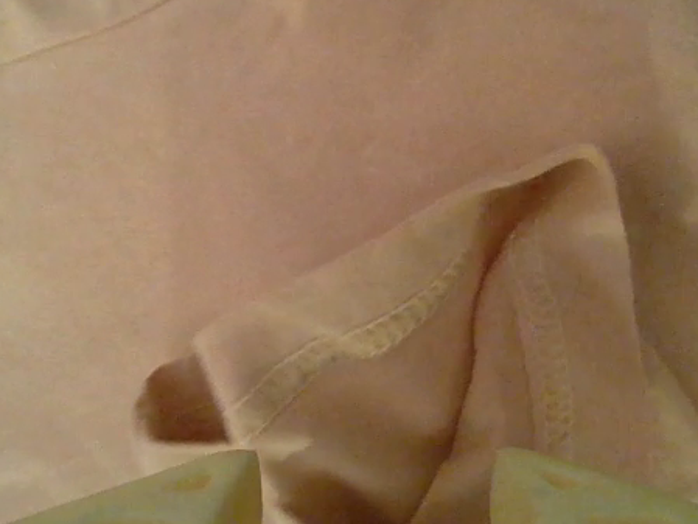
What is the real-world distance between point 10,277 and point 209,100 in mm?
92

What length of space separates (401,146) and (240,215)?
0.151 ft

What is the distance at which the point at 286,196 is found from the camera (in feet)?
0.48

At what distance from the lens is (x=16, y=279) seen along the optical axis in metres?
0.19

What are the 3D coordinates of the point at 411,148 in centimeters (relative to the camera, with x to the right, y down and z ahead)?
(1.4, -2.5, 13.3)

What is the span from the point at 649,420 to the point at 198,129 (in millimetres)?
124

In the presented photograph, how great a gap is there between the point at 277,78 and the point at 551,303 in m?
0.08

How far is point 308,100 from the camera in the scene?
5.60 inches

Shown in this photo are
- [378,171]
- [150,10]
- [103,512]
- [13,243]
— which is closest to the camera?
[103,512]

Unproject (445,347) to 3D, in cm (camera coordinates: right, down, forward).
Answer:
(1.9, 1.6, 11.7)

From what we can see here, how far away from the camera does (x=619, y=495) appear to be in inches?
2.79

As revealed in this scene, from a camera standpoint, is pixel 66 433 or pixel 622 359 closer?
pixel 622 359

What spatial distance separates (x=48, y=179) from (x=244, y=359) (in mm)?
110

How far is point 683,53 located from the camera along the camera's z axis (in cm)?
10.9

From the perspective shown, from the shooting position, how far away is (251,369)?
10.6cm

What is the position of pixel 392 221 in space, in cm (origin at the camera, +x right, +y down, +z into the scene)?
(1.0, -0.9, 13.7)

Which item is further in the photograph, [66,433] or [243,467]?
[66,433]

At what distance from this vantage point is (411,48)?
0.13 meters

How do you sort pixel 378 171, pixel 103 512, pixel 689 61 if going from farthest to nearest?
1. pixel 378 171
2. pixel 689 61
3. pixel 103 512

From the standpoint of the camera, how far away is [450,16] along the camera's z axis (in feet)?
0.41

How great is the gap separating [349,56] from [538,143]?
4.7 cm

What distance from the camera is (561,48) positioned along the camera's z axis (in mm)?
118

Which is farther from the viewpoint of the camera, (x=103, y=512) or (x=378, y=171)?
(x=378, y=171)
